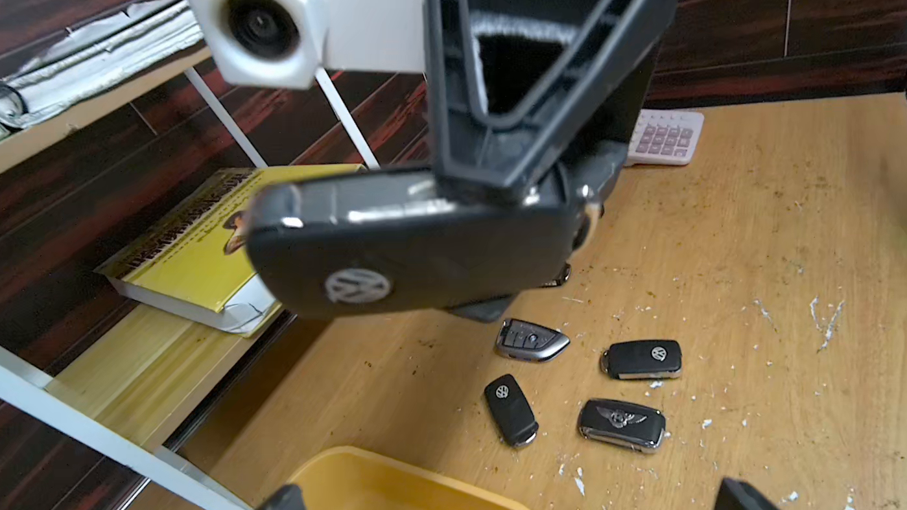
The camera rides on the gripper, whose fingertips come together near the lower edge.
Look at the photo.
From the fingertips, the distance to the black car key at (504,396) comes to 32.0 cm.
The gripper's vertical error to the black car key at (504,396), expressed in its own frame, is 20.5 cm down.
